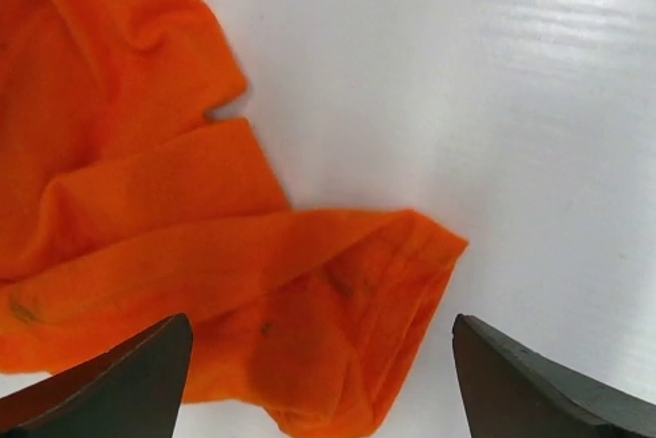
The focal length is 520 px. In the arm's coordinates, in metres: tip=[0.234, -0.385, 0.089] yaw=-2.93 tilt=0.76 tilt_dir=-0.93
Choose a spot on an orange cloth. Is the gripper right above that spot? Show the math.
Orange cloth: at (77, 208)
Going straight down, the gripper lands at: (384, 276)
Error right in the picture ≈ -0.119 m
Error up in the picture ≈ 0.028 m
Picture right, in the arm's axes = (cos(yaw), sin(yaw)) = (cos(-2.93), sin(-2.93)) = (-0.978, -0.210)
Picture up, in the arm's axes = (-sin(yaw), cos(yaw)) = (0.210, -0.978)
Move = error right * picture right + error up * picture up = -0.119 * (-0.978, -0.210) + 0.028 * (0.210, -0.978) = (0.122, -0.002) m
Goal = tip + move = (0.234, -0.385) + (0.122, -0.002) = (0.356, -0.387) m
Distance to move = sqrt(0.122^2 + (-0.002)^2) = 0.122 m
Lined up (within 0.02 m)? 0.122 >= 0.02, so no
